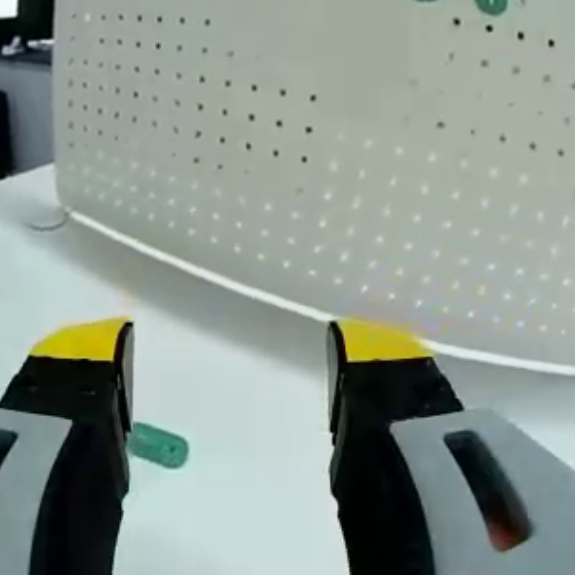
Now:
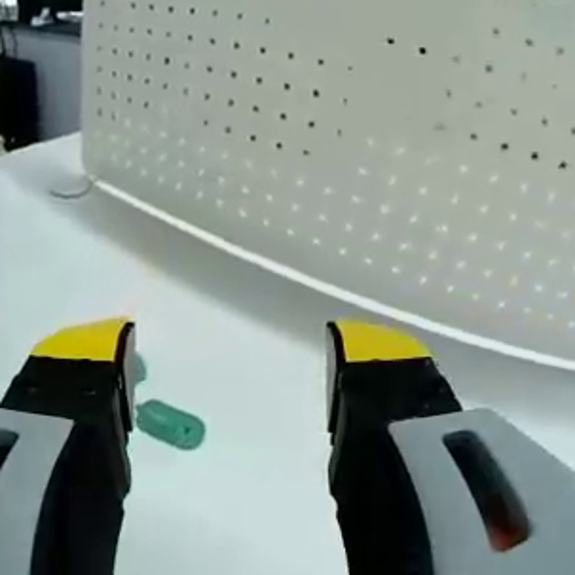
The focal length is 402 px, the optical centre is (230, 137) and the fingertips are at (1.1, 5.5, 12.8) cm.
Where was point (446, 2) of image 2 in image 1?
[403, 29]
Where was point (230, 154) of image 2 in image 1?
[200, 184]
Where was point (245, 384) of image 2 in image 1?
[226, 404]
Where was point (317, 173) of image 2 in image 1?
[284, 199]
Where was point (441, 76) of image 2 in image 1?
[399, 101]
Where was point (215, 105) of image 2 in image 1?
[183, 137]
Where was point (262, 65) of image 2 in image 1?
[227, 97]
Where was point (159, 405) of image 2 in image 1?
[142, 427]
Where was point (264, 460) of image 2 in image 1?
[249, 475]
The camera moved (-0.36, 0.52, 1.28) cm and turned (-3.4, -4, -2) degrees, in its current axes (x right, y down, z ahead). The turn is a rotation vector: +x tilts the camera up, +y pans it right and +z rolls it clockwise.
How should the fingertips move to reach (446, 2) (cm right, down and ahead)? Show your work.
In image 1: (403, 29)
Lens distortion: too large to triangulate
Depth by eye ≈ 24.1 cm
Right of the camera ≈ 15.2 cm
Down from the camera ≈ -9.5 cm
Offset = (right, down, depth) − fingertips = (15.2, -9.5, 24.1) − (1.1, 5.5, 12.8) = (14.1, -15.0, 11.3) cm
Is that point where the fingertips would close? no
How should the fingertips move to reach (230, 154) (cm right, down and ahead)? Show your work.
In image 1: (200, 184)
Lens distortion: small
Without the rotation = (200, 184) rotated by (3.4, 4, 2) degrees = (227, 159)
Disparity in y = 159 − 154 = 5 px, too small to triangulate
Depth by eye ≈ 37.2 cm
Right of the camera = (x − centre x) × depth / focal length = (230 − 230) × 37.2 / 402 = 0.0 cm
Down from the camera = (y − centre y) × depth / focal length = (154 − 137) × 37.2 / 402 = 1.6 cm
Offset = (right, down, depth) − fingertips = (0.0, 1.6, 37.2) − (1.1, 5.5, 12.8) = (-1.1, -3.9, 24.4) cm
Is that point where the fingertips would close? no
